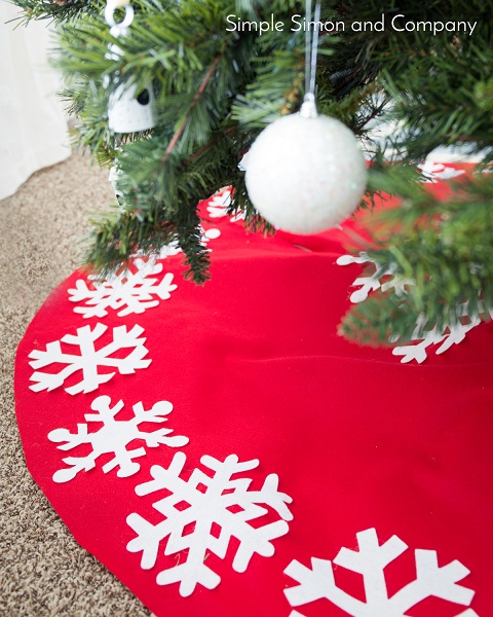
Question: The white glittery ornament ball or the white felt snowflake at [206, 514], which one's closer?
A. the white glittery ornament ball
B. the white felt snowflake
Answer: A.

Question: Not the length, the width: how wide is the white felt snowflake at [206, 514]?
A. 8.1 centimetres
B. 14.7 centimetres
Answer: B.

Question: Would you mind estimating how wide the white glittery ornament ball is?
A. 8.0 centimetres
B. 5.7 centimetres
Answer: A.

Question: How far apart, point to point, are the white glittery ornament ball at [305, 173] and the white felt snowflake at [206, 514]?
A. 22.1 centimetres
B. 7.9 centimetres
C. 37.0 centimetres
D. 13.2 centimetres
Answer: C.

